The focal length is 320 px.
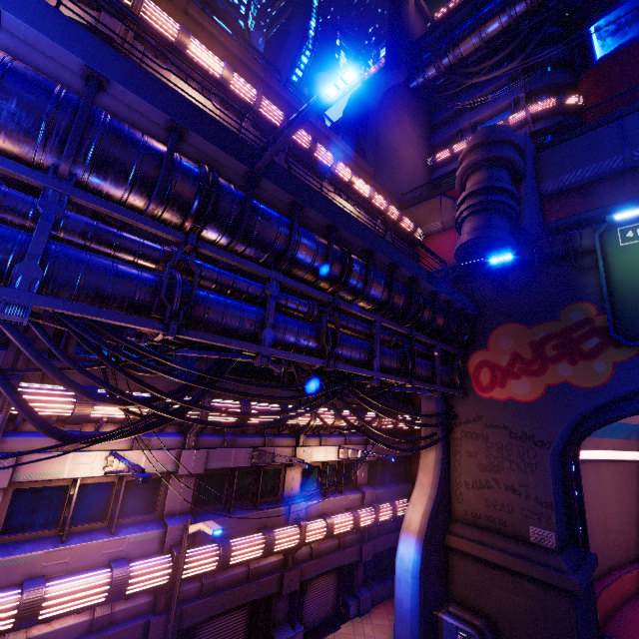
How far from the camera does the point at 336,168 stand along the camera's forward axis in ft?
59.2

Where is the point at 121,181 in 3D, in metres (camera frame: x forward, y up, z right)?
(6.50, 2.81, -4.03)

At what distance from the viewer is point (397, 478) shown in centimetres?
1919

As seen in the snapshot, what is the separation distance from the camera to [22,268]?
543 centimetres

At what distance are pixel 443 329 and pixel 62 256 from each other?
48.4 ft

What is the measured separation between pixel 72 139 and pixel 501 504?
2006 cm

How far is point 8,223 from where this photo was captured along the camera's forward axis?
6.36 metres

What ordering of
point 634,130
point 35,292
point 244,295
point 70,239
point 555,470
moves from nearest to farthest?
point 35,292 < point 70,239 < point 244,295 < point 555,470 < point 634,130

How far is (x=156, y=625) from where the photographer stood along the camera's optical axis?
31.1 ft

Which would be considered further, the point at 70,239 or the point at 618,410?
the point at 618,410

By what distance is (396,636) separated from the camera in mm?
13336

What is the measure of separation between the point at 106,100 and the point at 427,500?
18313 millimetres

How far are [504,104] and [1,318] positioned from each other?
132 feet

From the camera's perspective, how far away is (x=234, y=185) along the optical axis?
8.84 meters

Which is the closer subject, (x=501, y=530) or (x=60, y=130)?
(x=60, y=130)

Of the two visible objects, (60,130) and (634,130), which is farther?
(634,130)

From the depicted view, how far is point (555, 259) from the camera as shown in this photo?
16.0 m

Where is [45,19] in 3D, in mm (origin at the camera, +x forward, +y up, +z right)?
(5438, 5106, -4664)

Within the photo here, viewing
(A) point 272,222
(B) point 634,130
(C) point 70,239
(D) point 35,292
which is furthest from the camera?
(B) point 634,130

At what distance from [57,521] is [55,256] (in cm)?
779

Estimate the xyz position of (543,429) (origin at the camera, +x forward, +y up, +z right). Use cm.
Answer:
(1469, -507, 1030)

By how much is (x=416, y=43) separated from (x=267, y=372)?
38.6 metres

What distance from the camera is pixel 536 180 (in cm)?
1877
